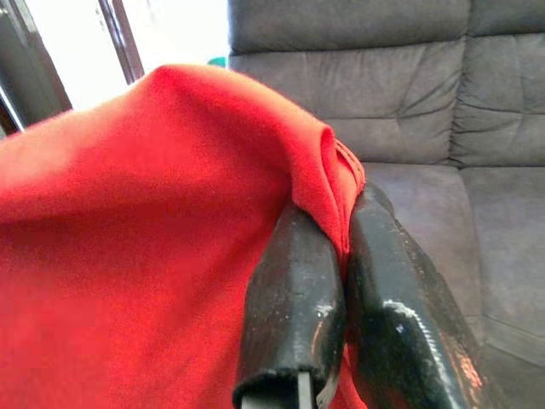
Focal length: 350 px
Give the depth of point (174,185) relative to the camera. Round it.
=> About 3 inches
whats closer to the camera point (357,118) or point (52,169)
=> Point (52,169)
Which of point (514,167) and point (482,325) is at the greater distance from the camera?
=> Point (514,167)
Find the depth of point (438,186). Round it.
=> About 31 inches
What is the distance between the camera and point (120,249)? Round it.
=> About 4 inches
